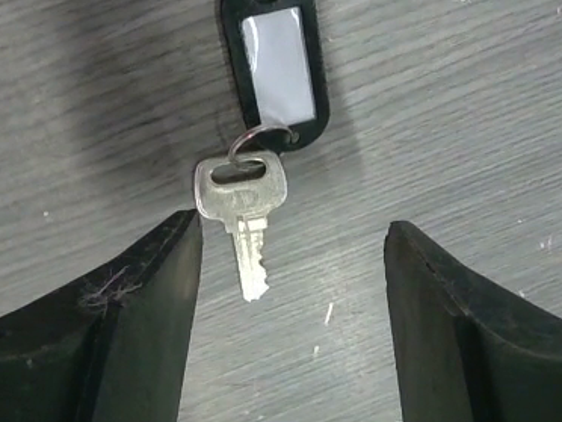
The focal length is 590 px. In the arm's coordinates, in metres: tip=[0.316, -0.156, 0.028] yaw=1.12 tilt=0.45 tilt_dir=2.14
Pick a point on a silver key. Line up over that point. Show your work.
Silver key: pixel (245, 207)
Going straight down, the gripper lands at: (278, 194)
Gap right in the image ≈ -0.009 m
Gap up in the image ≈ -0.003 m
Image right, in the arm's axes = (cos(yaw), sin(yaw)) = (cos(1.12), sin(1.12)) = (0.436, 0.900)
Image up, in the arm's axes = (-sin(yaw), cos(yaw)) = (-0.900, 0.436)
Move = gap right * image right + gap up * image up = -0.009 * (0.436, 0.900) + (-0.003) * (-0.900, 0.436) = (-0.001, -0.009) m
New position = tip + move = (0.316, -0.156) + (-0.001, -0.009) = (0.315, -0.165) m
Distance to move = sqrt((-0.001)^2 + (-0.009)^2) = 0.009 m
Lined up to begin with (within 0.02 m)? 0.009 < 0.02, so yes
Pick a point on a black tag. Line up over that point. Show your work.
Black tag: pixel (275, 64)
Going straight down, the gripper lands at: (278, 194)
Gap right in the image ≈ -0.001 m
Gap up in the image ≈ 0.038 m
Image right, in the arm's axes = (cos(yaw), sin(yaw)) = (cos(1.12), sin(1.12)) = (0.436, 0.900)
Image up, in the arm's axes = (-sin(yaw), cos(yaw)) = (-0.900, 0.436)
Move = gap right * image right + gap up * image up = -0.001 * (0.436, 0.900) + 0.038 * (-0.900, 0.436) = (-0.035, 0.016) m
New position = tip + move = (0.316, -0.156) + (-0.035, 0.016) = (0.281, -0.140) m
Distance to move = sqrt((-0.035)^2 + 0.016^2) = 0.038 m
Lined up to begin with (within 0.02 m)? 0.038 >= 0.02, so no
